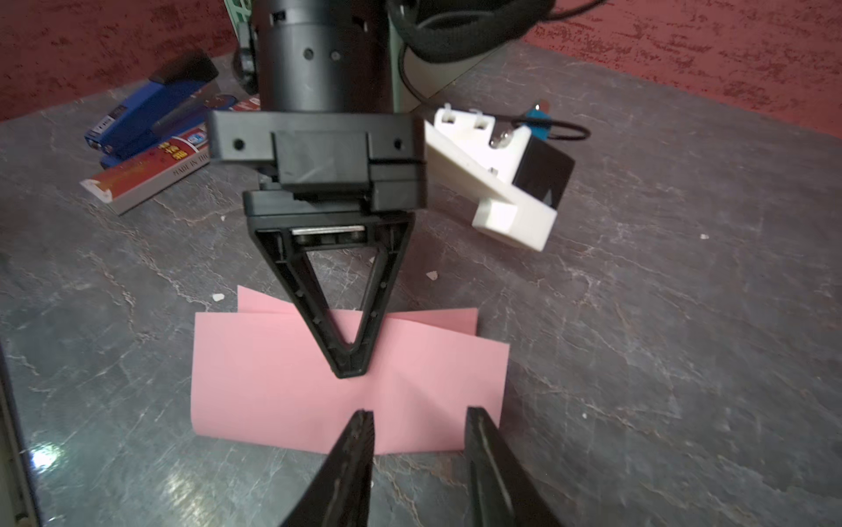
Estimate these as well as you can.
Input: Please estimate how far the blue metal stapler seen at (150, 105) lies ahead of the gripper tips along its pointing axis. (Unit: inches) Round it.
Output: Still 11in.
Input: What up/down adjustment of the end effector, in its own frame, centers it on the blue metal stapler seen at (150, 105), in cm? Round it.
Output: It's 8cm up.
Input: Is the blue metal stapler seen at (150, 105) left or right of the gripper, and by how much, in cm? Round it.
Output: Roughly 27cm to the left.
